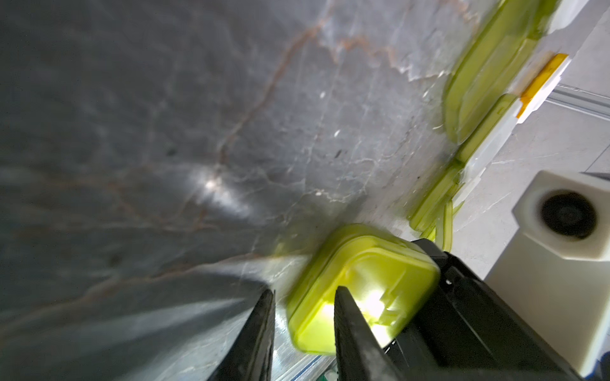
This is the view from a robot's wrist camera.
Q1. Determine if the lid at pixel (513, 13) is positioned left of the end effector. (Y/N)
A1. N

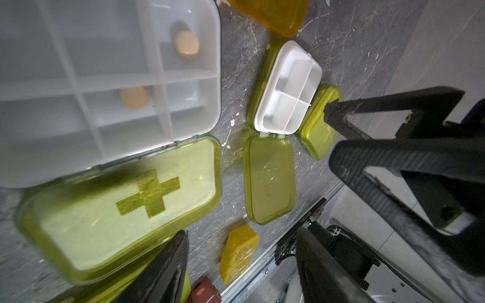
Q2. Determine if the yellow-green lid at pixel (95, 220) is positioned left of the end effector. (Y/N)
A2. Y

